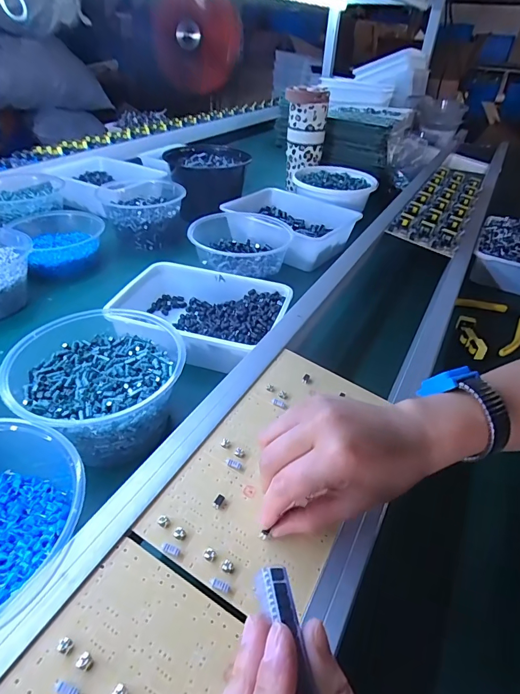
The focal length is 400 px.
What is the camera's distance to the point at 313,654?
0.477 feet

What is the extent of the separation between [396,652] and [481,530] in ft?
0.36

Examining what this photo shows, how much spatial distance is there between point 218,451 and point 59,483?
0.401 feet

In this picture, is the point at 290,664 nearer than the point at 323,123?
Yes

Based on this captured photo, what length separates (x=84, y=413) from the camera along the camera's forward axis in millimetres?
318

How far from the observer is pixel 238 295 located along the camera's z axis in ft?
1.76

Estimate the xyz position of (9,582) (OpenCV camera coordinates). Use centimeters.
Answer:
(-15.4, 14.5, 24.5)

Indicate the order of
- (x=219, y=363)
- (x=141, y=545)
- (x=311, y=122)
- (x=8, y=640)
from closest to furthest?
(x=8, y=640) < (x=141, y=545) < (x=219, y=363) < (x=311, y=122)

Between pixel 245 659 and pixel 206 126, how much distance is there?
1.32 meters

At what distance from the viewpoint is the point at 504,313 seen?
0.57 meters

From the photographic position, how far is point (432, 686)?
0.921 feet

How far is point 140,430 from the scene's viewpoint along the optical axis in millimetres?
335

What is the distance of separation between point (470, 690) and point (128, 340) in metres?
0.39

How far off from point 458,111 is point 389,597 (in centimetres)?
142.0

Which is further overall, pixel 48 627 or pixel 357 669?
pixel 357 669

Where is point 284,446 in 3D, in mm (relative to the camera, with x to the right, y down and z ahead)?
(14, 59, 234)

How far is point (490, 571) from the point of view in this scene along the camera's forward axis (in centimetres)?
30.1

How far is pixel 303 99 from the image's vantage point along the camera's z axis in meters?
0.82

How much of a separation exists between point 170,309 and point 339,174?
518 millimetres

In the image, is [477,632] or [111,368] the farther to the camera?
[111,368]

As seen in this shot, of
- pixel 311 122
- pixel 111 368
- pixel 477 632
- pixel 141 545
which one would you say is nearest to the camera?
pixel 141 545

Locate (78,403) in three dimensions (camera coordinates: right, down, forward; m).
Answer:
(-0.149, 0.046, 0.326)

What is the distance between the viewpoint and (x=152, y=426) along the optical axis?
0.35m
